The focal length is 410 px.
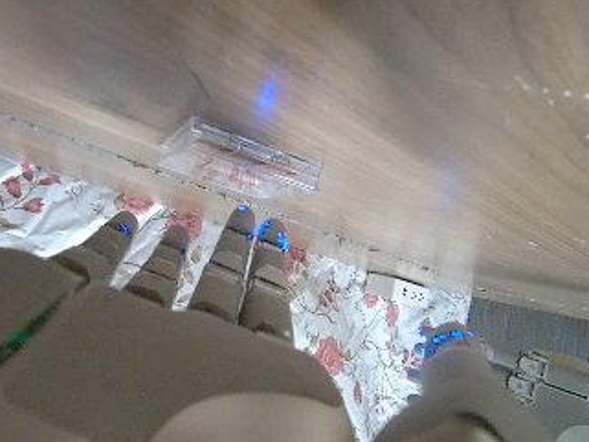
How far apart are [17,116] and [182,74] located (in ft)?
0.61

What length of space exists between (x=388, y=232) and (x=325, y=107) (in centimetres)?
23.8

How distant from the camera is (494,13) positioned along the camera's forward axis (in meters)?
0.08

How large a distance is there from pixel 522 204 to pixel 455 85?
0.366 feet

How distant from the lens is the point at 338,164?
201mm

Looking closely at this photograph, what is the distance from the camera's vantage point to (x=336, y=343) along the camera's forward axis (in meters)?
0.84

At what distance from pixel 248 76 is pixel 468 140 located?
7.5 cm

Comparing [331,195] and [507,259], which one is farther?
[507,259]

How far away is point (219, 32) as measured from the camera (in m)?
0.11

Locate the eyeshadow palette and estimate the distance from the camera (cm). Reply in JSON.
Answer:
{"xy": [243, 153], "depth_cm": 19.6}

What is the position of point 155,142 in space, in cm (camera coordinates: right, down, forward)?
(-8.3, -4.3, 23.4)

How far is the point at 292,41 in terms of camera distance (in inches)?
4.13

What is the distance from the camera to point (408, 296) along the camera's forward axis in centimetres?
93.6

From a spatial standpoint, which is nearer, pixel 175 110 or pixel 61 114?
pixel 175 110

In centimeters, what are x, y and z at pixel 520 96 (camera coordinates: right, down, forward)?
(5.5, -2.9, 11.1)

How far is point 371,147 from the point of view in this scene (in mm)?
169

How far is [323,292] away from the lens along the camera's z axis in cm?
83.6

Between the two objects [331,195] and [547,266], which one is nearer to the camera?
[331,195]
